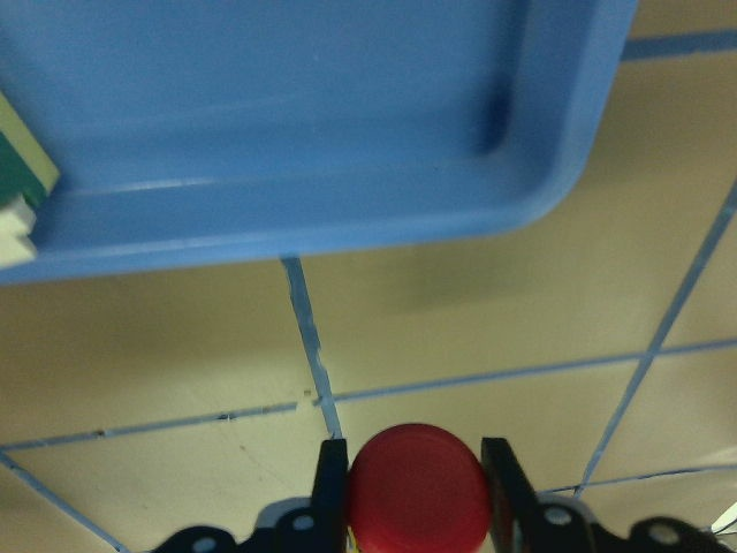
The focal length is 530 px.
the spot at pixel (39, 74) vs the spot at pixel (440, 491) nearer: The spot at pixel (440, 491)
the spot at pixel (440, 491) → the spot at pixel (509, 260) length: 0.176 m
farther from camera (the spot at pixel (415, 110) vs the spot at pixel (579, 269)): The spot at pixel (579, 269)
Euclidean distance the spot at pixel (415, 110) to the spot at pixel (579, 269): 0.144 m
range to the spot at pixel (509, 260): 0.290 m
